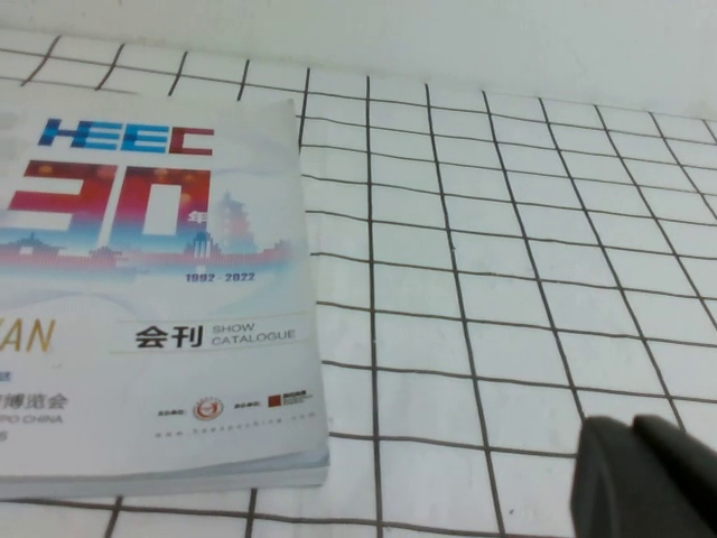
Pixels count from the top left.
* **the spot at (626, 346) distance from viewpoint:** 37.5 cm.
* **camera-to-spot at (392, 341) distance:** 34.6 cm.
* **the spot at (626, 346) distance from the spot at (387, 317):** 13.4 cm.
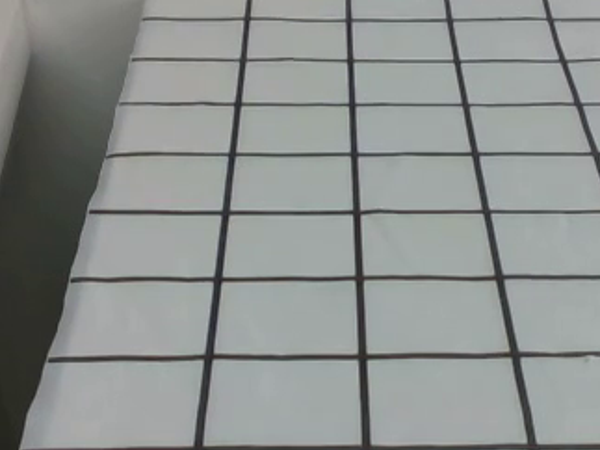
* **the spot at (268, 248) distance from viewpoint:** 41.4 cm.
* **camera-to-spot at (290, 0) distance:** 58.1 cm.
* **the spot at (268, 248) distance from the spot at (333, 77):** 13.2 cm.
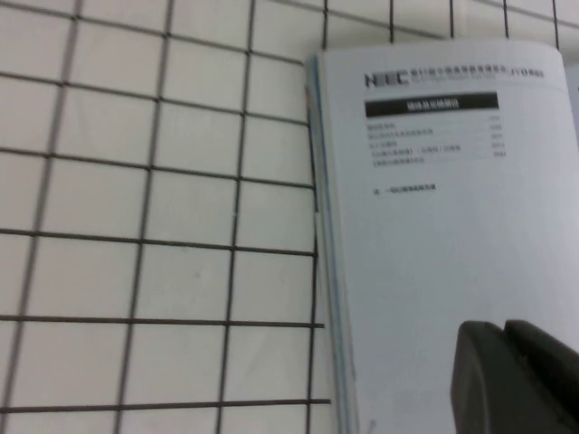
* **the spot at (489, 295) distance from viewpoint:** 34.6 cm.
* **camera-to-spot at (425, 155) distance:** 36.3 cm.
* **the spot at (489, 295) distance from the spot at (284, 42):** 21.5 cm.
